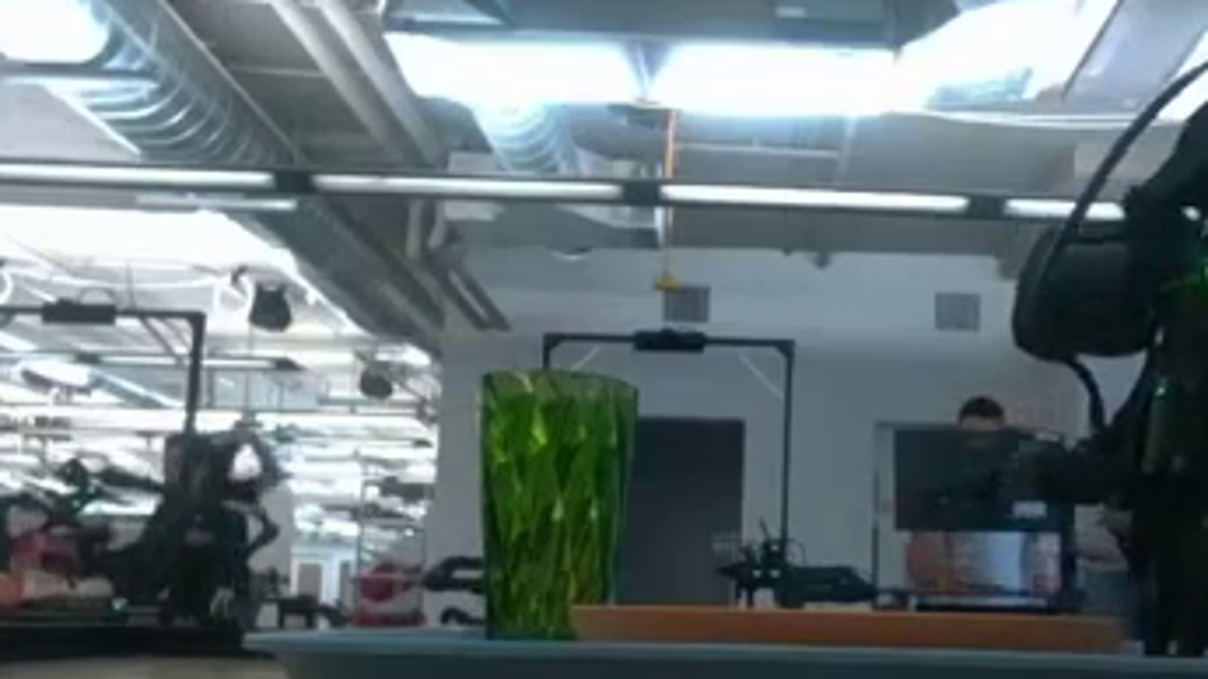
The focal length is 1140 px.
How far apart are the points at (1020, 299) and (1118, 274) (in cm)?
5.3
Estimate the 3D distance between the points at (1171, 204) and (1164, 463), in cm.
12.5
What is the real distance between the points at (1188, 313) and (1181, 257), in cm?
2.9
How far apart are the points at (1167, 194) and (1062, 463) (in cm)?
14.0
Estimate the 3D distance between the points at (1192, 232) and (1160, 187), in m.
0.049
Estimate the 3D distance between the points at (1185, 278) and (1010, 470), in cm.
12.5
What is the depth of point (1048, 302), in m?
0.597
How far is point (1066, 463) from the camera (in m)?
0.536
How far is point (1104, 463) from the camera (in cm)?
54.1
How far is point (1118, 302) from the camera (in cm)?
57.3
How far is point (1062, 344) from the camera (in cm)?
61.0
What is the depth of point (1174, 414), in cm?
55.4
